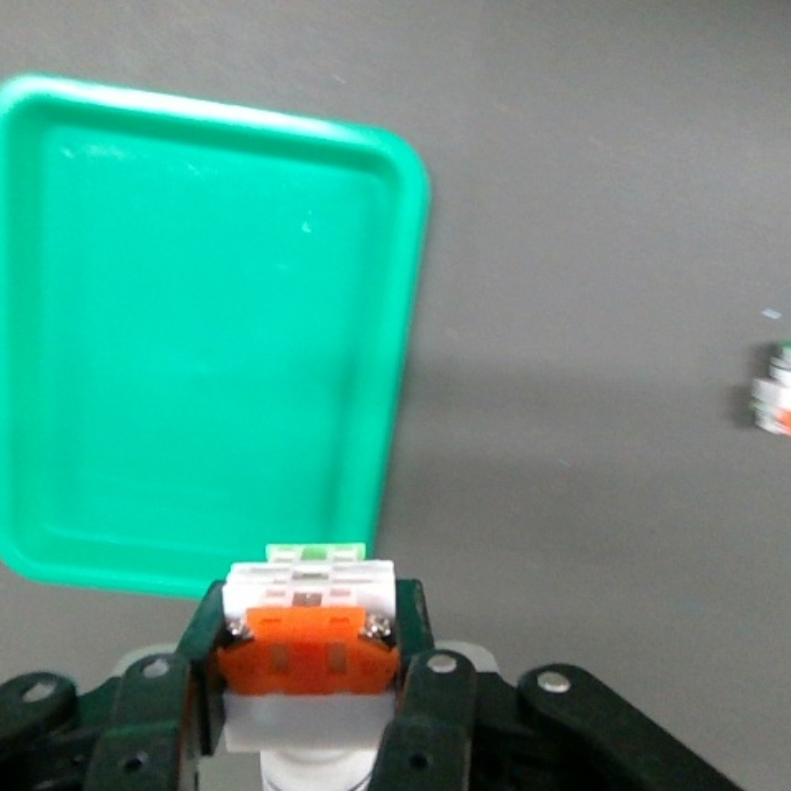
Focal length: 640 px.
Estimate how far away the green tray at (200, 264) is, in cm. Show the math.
True size ≈ 33.3 cm
Edges: (139, 591), (213, 104)
Size in pixels = √((213 − 139)² + (591 − 104)²) = 493 px
Depth = focal length × true size ÷ size in pixels = 640 × 33.3 ÷ 493 = 43.2 cm
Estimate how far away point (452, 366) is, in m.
0.45
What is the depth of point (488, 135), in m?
0.40
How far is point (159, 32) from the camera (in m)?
0.38
